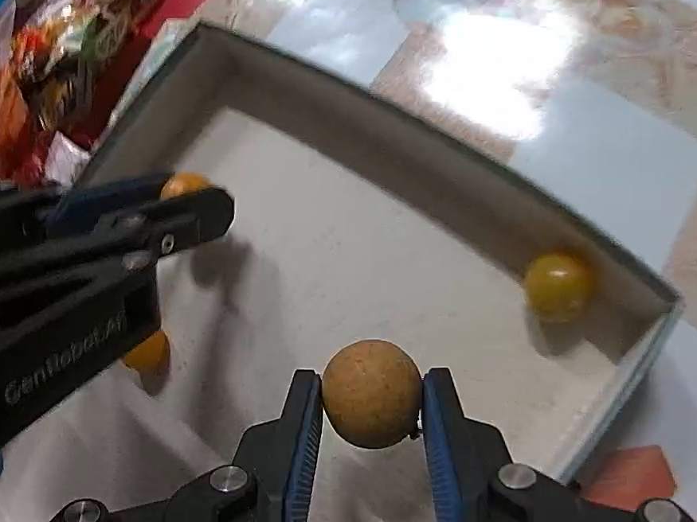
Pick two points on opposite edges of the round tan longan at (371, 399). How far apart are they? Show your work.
Real size ≈ 2.6 cm
Opposite edges: (371, 340), (371, 449)
Apparent size = 449 - 340 = 109 px
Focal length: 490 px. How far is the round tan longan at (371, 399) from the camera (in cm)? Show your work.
Distance = focal length * real size / apparent size = 490 * 2.6 / 109 = 11.7 cm
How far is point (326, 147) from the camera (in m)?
0.186
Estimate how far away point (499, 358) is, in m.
0.149
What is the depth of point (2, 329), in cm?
6.9
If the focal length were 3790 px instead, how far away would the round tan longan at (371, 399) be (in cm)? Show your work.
Distance = focal length * real size / apparent size = 3790 * 2.6 / 109 = 90.4 cm
